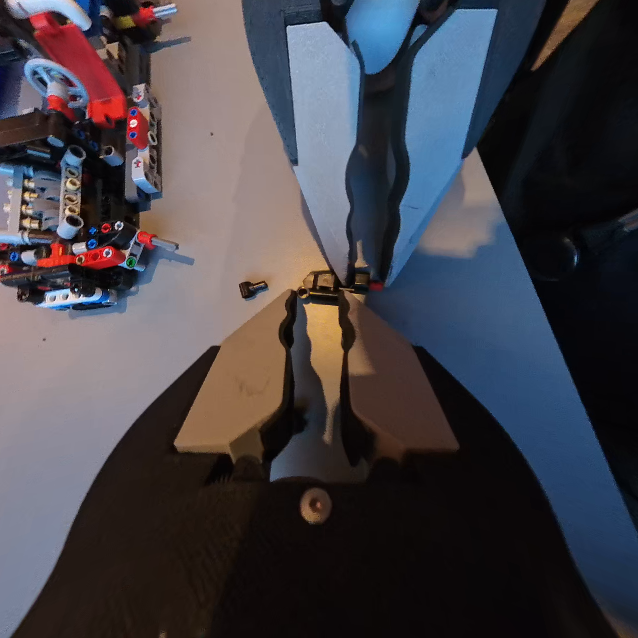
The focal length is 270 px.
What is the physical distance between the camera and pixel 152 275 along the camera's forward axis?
0.171 meters

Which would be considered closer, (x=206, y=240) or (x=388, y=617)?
(x=388, y=617)

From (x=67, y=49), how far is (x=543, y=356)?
11.91 inches

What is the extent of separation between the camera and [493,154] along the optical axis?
0.607ft

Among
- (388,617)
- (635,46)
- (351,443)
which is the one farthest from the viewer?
(635,46)

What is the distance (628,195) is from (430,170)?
0.341 ft

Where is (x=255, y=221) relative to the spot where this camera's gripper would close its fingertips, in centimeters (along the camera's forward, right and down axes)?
(1.7, -4.0, -4.6)

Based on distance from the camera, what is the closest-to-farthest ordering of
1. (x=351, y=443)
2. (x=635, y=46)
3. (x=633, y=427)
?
(x=351, y=443) < (x=635, y=46) < (x=633, y=427)

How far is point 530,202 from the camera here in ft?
0.521

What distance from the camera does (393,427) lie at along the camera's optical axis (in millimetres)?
68

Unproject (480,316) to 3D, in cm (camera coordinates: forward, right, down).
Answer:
(14.6, 8.8, -0.2)

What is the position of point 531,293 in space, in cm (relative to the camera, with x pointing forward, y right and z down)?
(14.5, 11.5, -1.4)

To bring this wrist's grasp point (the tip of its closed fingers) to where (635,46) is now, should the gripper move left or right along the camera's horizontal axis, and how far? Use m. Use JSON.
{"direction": "right", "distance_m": 0.148}

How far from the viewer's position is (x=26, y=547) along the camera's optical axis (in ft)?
0.499

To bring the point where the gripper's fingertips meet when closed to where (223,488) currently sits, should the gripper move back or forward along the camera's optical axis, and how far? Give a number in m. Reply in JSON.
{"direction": "back", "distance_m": 0.100}

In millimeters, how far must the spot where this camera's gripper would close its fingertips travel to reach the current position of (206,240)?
82

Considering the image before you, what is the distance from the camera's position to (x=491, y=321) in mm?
145

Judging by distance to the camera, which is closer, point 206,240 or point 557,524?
point 557,524

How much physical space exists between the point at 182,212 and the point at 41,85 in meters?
0.084

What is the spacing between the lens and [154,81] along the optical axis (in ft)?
0.638

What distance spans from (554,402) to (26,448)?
299 mm

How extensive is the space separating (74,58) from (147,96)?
3.6 centimetres

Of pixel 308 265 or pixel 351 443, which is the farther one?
pixel 308 265

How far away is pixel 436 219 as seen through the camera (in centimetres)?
15.7

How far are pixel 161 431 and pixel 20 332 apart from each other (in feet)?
0.624

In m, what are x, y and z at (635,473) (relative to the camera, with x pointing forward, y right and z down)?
(0.212, 0.251, 0.123)

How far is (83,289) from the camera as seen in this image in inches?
5.63
